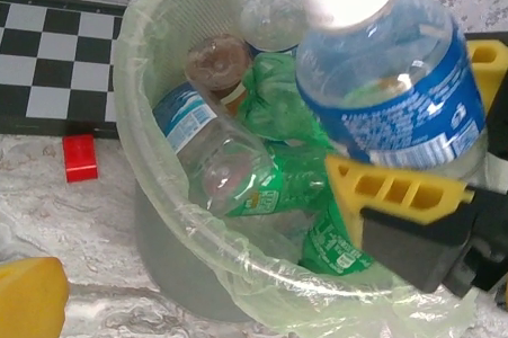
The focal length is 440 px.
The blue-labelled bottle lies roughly 8.0 centimetres from the fingertips.
